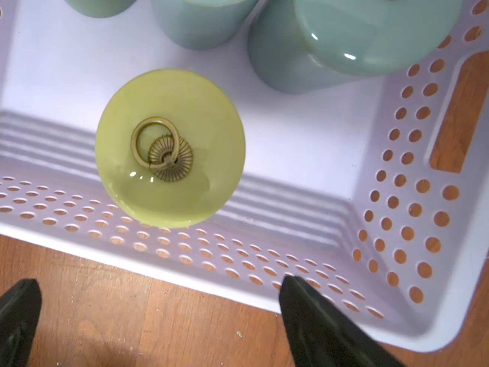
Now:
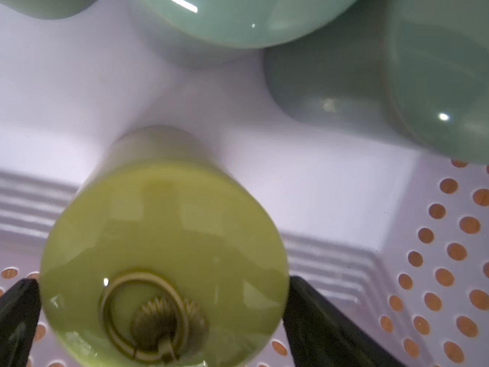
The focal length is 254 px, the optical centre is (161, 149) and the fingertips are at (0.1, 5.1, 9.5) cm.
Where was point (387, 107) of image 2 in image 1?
[315, 54]
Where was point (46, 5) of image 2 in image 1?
[98, 6]
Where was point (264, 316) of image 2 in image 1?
[227, 158]
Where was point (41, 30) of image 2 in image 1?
[92, 26]
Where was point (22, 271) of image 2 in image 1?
[68, 194]
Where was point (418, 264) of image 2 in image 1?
[376, 199]
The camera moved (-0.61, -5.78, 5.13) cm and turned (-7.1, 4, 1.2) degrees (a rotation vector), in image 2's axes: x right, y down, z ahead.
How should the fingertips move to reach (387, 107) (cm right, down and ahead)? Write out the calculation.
Same point in image 1: (315, 54)
Lens distortion: small, but non-square pixels can throw off triangulation
Estimated depth ≈ 8.0 cm
Right of the camera = (x - centre x) · depth / focal length = (387 - 161) · 8.0 / 254 = 7.1 cm
Down from the camera = (y - centre y) · depth / focal length = (107 - 149) · 8.0 / 254 = -1.3 cm
Offset = (right, down, depth) - fingertips = (7.1, -1.3, 8.0) - (0.1, 5.1, 9.5) = (7.0, -6.4, -1.5) cm
Between the fingers? no
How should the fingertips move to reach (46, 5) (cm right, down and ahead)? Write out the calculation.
Same point in image 1: (98, 6)
Lens distortion: small, but non-square pixels can throw off triangulation
Estimated depth ≈ 11.7 cm
Right of the camera ≈ -5.3 cm
Down from the camera ≈ -6.2 cm
Offset = (right, down, depth) - fingertips = (-5.3, -6.2, 11.7) - (0.1, 5.1, 9.5) = (-5.4, -11.3, 2.2) cm
Between the fingers? no
